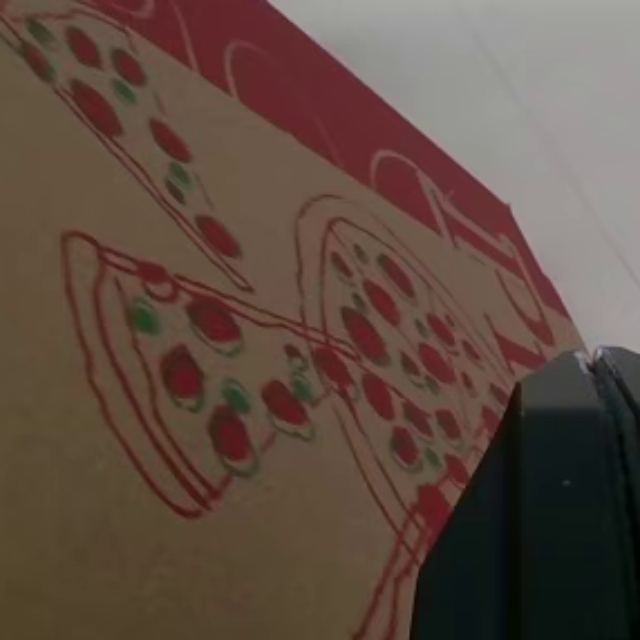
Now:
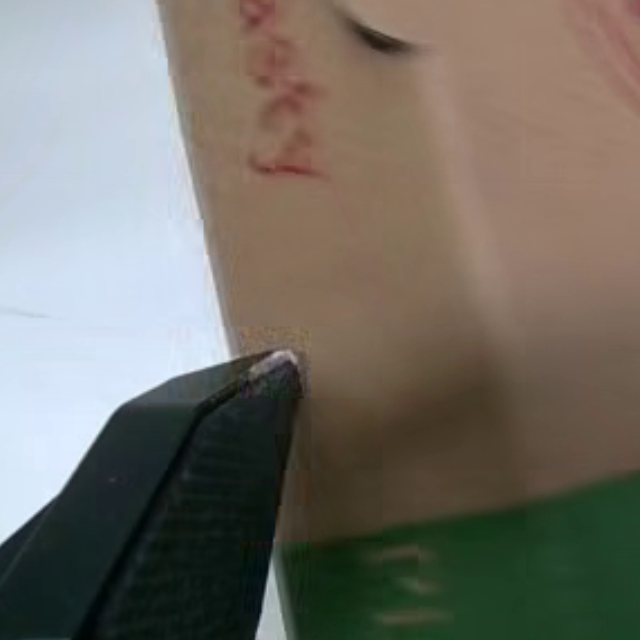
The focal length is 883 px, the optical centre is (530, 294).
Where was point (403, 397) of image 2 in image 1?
out of view
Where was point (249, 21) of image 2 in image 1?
out of view
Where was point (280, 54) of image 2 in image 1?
out of view
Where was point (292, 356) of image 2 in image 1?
out of view
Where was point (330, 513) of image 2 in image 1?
out of view
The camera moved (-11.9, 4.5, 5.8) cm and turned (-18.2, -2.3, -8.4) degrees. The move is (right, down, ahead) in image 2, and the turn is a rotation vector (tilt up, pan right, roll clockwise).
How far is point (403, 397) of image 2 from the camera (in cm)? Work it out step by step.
Same point in image 1: out of view, so can't triangulate
Depth ≈ 9.9 cm
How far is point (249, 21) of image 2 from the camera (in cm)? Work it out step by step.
Same point in image 1: out of view, so can't triangulate
Depth ≈ 11.8 cm
